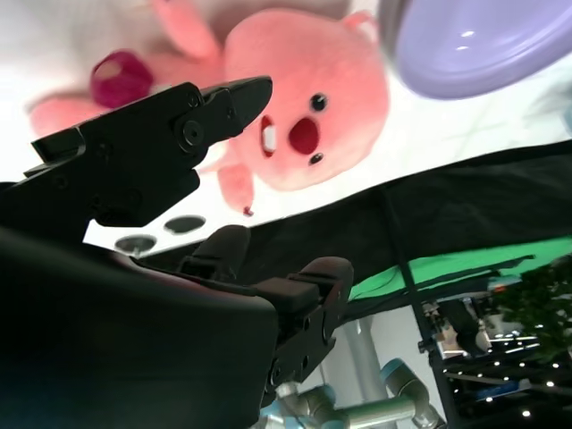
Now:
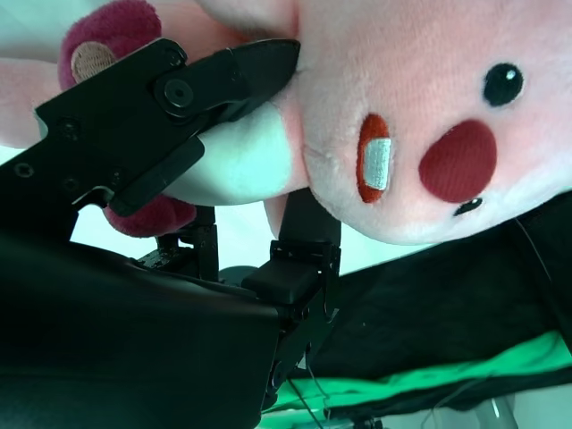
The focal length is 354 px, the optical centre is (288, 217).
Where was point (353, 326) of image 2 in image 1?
[260, 263]
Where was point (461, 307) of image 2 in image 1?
[340, 250]
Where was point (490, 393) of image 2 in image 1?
[354, 312]
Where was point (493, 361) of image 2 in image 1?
[357, 286]
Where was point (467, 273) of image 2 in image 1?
[347, 224]
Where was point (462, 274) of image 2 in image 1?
[343, 226]
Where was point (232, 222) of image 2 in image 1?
hidden
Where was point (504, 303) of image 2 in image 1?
[368, 247]
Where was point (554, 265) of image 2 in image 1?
[402, 221]
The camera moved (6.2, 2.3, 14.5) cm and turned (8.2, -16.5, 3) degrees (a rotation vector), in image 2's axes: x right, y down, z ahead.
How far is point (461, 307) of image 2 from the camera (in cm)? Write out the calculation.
In image 1: (340, 250)
Lens distortion: small
Without the rotation = (340, 250) rotated by (-8.2, 16.5, -3) degrees = (458, 302)
Disparity in y = 302 - 307 = -5 px, too small to triangulate
Depth ≈ 62.5 cm
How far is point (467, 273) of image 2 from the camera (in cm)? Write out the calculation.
In image 1: (347, 224)
Lens distortion: small
Without the rotation = (347, 224) rotated by (-8.2, 16.5, -3) degrees = (464, 272)
Disparity in x = 464 - 467 = -3 px, too small to triangulate
Depth ≈ 64.5 cm
